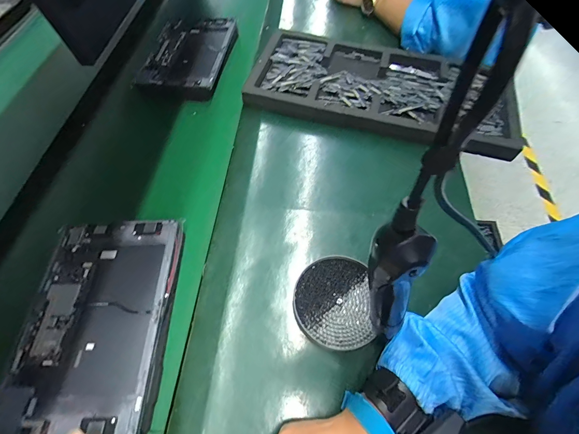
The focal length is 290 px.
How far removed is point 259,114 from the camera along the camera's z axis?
1.768ft

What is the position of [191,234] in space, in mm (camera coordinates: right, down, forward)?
(-143, 26, 422)

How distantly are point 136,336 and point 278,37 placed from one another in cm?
62.5

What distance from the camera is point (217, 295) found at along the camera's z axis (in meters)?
0.382

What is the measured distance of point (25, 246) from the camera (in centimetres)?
46.1

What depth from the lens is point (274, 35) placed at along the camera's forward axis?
0.648 metres

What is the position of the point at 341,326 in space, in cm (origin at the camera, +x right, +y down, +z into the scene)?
(6.4, 13.4, 35.5)

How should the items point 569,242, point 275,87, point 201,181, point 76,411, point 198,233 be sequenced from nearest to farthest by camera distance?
point 569,242 < point 76,411 < point 198,233 < point 201,181 < point 275,87

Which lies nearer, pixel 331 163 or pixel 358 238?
pixel 358 238

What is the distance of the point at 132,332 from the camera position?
348mm

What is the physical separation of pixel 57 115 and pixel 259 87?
0.460m

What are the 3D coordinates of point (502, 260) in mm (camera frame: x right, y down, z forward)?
(195, 40, 265)

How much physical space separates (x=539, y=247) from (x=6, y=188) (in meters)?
0.881

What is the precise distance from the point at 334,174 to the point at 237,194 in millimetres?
168

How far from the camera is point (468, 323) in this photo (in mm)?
292

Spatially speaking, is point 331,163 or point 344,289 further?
point 331,163

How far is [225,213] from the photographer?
444 mm

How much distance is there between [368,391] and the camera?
322 mm

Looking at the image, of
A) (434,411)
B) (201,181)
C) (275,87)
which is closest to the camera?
(434,411)

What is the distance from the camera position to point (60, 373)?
1.081 feet

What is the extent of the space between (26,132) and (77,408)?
581mm

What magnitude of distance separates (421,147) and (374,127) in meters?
0.085
